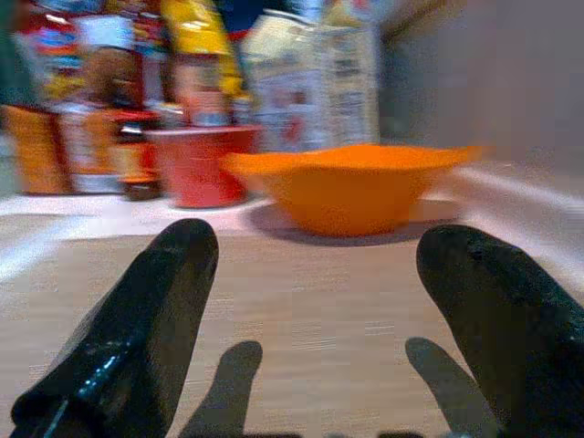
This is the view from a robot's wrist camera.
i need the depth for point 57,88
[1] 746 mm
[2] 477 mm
[2]
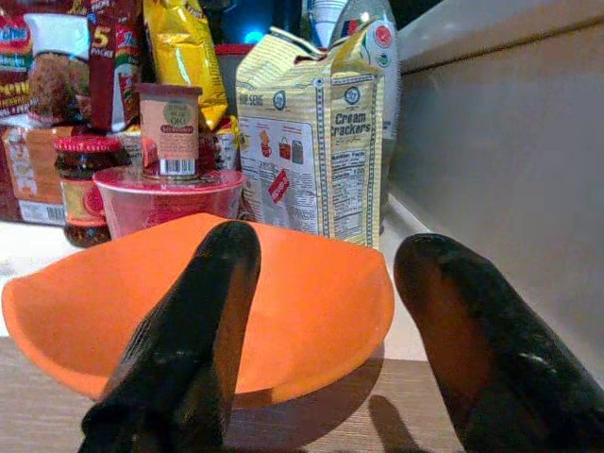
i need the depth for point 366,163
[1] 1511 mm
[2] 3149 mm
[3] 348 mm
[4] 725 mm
[3]
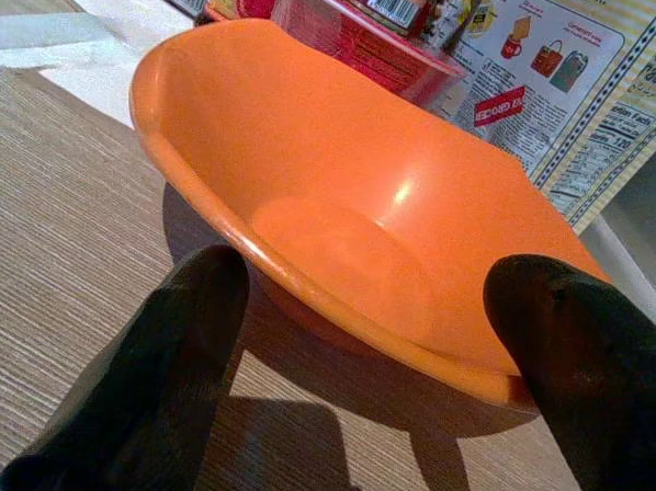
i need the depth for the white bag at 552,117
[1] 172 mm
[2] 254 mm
[2]
